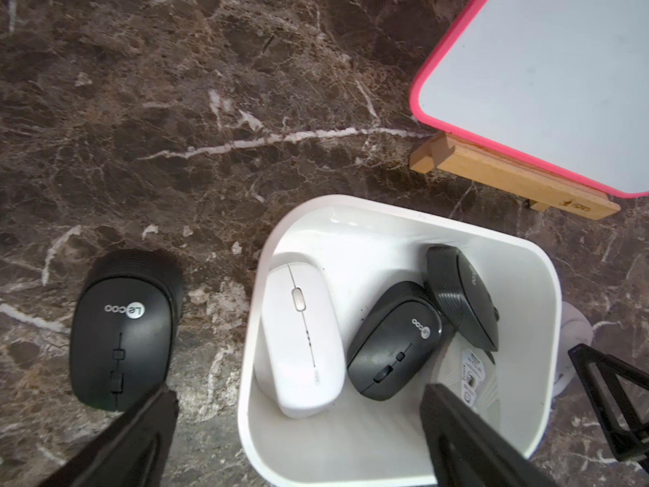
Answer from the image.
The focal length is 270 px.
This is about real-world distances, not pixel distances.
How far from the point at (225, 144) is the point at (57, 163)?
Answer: around 108mm
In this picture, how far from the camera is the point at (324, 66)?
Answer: around 228mm
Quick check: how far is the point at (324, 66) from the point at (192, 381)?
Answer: around 255mm
